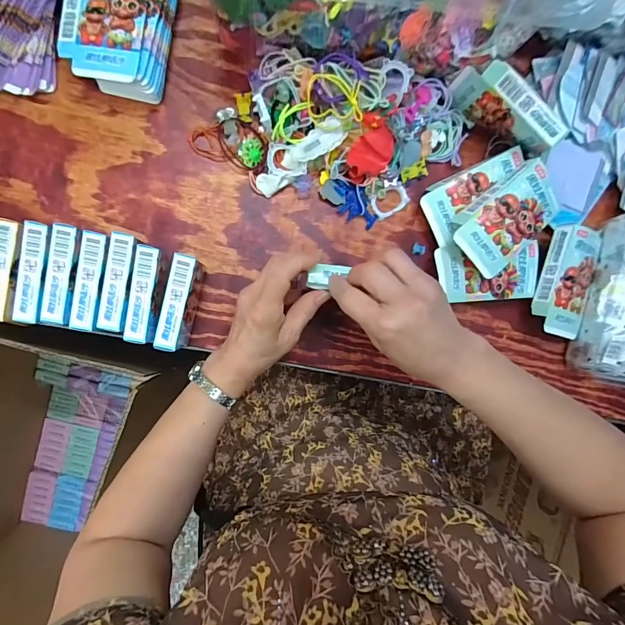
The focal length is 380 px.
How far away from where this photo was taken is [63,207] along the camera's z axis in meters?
0.41

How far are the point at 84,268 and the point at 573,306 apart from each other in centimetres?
53.5

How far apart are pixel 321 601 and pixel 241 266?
13.14 inches

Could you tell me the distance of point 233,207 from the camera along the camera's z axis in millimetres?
443

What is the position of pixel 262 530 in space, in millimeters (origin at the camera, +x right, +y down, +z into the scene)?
(-33, 143, 235)

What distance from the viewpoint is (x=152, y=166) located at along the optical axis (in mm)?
428

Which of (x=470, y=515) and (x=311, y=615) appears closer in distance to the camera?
(x=311, y=615)

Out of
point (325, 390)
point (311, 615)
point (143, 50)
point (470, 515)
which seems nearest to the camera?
point (311, 615)

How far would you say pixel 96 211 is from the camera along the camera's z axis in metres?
0.42

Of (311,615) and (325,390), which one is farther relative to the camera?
(325,390)

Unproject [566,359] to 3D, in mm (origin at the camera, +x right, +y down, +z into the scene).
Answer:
(315, 63, 496)

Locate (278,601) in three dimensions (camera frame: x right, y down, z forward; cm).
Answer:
(-1.9, 15.6, 19.0)

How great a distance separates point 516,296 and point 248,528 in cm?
39.5

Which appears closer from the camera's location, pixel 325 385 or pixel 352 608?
pixel 352 608

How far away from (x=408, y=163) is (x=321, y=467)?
1.157 ft

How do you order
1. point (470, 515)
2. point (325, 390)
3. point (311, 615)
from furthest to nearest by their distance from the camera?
point (325, 390) → point (470, 515) → point (311, 615)

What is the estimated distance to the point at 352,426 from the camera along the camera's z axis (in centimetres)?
43.9

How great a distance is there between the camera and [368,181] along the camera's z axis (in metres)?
0.45

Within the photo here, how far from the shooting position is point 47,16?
40.2cm

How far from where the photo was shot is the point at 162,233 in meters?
0.43

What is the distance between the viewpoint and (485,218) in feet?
1.44

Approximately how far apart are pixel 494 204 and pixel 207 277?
1.052 ft

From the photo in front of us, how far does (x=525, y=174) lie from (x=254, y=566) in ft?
1.50
